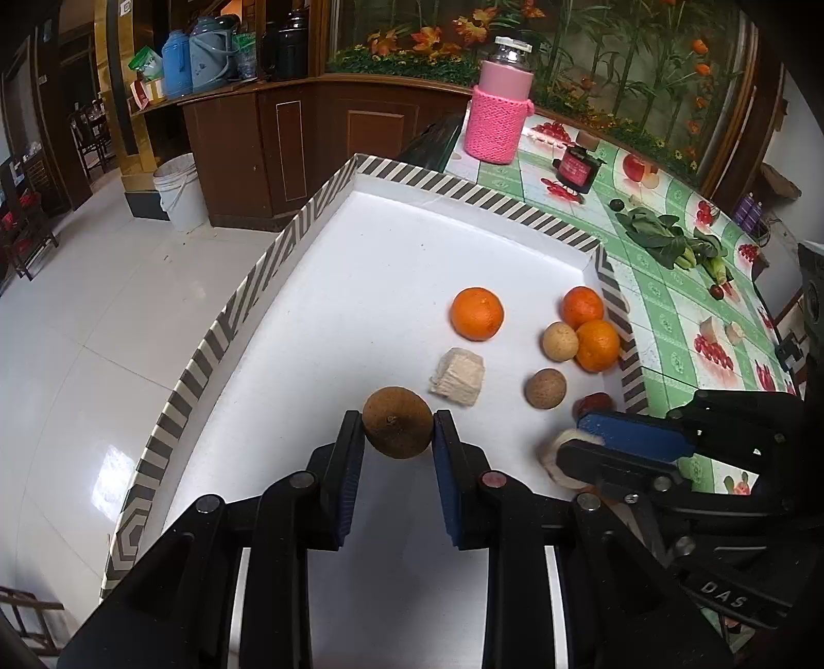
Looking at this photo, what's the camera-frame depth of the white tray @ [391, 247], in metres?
0.216 metres
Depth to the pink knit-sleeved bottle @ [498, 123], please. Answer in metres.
0.324 metres
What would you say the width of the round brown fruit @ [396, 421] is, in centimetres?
2.5 centimetres
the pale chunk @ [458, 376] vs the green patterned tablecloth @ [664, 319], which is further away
The green patterned tablecloth
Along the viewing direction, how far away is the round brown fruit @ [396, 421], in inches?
4.2 inches
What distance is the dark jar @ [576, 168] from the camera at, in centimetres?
34.8 centimetres
